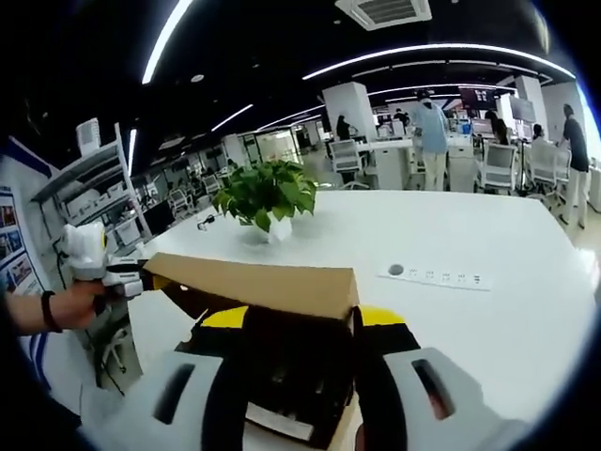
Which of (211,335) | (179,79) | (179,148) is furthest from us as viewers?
(179,148)

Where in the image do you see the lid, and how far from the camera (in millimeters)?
(254, 280), 133 millimeters

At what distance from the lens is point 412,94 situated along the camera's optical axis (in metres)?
4.41

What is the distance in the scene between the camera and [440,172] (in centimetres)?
207.1

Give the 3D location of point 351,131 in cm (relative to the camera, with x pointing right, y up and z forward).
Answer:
(137.3, 249.4, 490.2)

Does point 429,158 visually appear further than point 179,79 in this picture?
No

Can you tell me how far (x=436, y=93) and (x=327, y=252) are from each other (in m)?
6.63

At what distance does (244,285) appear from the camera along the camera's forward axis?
0.13 m

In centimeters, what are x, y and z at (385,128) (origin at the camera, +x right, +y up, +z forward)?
(229.5, 256.7, 463.6)

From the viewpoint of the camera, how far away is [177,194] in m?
5.15

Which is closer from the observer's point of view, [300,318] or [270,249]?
[300,318]

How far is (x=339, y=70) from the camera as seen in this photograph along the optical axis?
3.69 meters

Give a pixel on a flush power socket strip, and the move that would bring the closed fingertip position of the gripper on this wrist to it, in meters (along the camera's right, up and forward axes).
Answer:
[433, 275], offset (0.293, -0.069, 0.244)

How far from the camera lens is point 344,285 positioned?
0.11 m

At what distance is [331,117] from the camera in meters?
5.07

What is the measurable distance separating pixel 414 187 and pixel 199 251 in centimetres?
309.6

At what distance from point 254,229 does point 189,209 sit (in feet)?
17.56

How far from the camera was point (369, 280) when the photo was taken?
0.43 meters

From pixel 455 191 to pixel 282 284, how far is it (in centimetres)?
297.0
